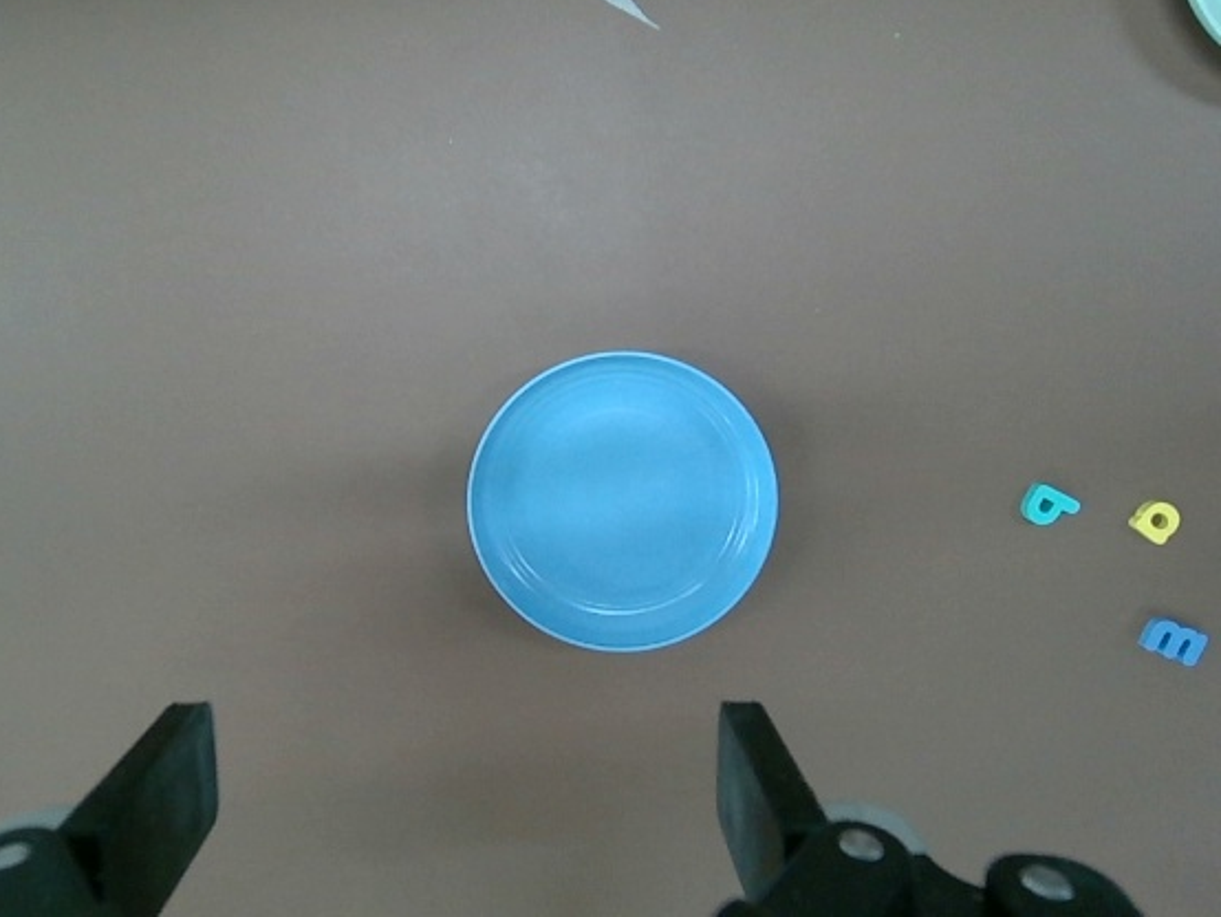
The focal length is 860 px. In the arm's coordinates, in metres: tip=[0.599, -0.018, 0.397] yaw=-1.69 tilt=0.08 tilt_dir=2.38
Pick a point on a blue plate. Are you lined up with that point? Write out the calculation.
Blue plate: pixel (620, 488)
Going straight down, the gripper lands at: (537, 400)
Error right in the image ≈ 0.053 m
Error up in the image ≈ -0.061 m
Image right, in the arm's axes = (cos(yaw), sin(yaw)) = (cos(-1.69), sin(-1.69)) = (-0.119, -0.993)
Image up, in the arm's axes = (-sin(yaw), cos(yaw)) = (0.993, -0.119)
Move = error right × image right + error up × image up = 0.053 × (-0.119, -0.993) + (-0.061) × (0.993, -0.119) = (-0.067, -0.045) m
Goal = tip + move = (0.599, -0.018) + (-0.067, -0.045) = (0.532, -0.063) m
Length of the move = √((-0.067)² + (-0.045)²) = 0.081 m
Lined up (within 0.02 m)? 0.081 ≥ 0.02, so no
